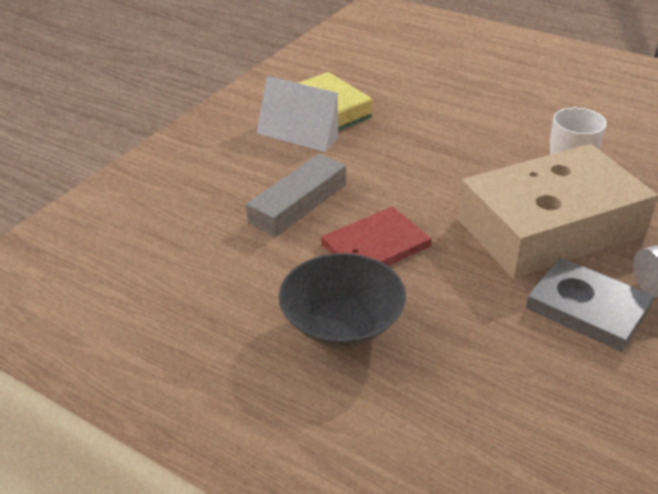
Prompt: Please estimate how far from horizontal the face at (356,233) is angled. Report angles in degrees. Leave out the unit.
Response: 0

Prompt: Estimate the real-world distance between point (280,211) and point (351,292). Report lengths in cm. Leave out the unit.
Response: 13

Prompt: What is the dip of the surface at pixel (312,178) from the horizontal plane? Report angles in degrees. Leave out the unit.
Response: 1

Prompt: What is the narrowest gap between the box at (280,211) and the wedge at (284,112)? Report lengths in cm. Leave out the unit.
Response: 4

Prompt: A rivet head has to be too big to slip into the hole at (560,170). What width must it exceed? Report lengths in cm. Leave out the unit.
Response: 2

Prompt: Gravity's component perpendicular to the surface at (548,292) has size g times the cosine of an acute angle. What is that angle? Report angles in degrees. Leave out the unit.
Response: 0

